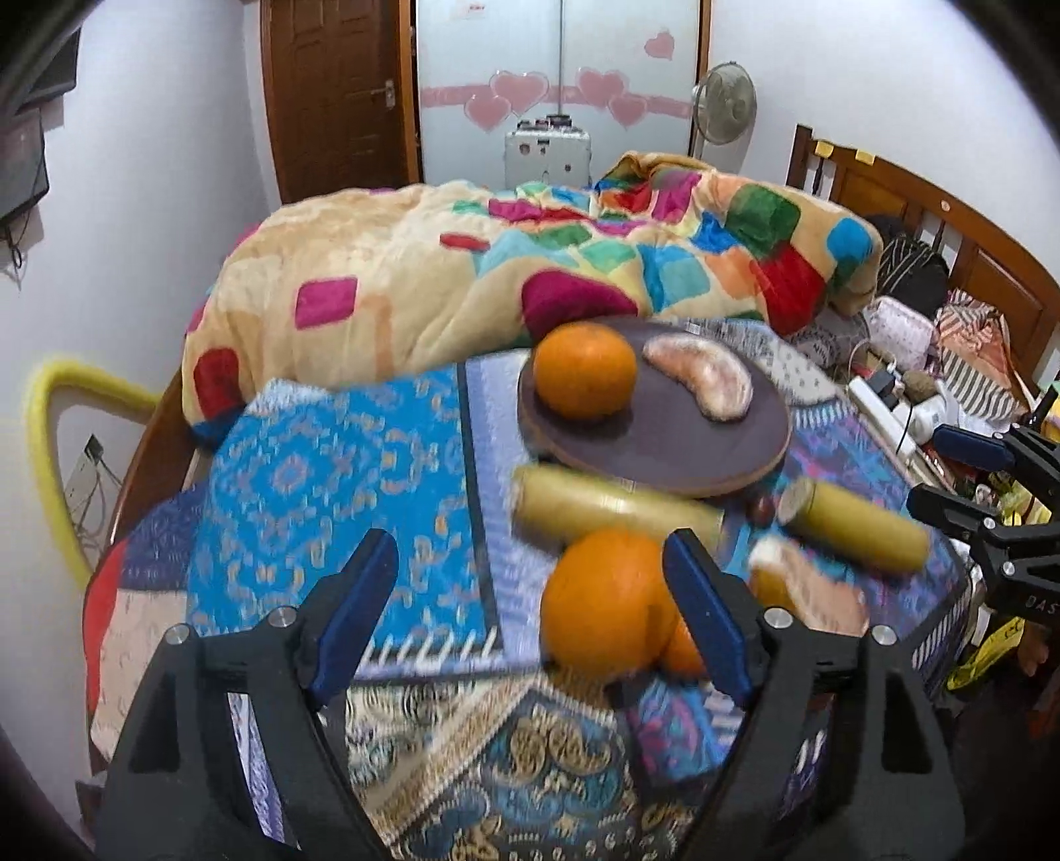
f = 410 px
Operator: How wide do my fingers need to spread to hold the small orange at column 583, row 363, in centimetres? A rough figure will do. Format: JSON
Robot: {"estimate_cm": 6}
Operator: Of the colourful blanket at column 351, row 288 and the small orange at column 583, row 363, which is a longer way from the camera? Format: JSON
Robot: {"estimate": "colourful blanket"}
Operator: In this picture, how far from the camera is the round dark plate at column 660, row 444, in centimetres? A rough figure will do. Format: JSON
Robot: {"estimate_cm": 25}
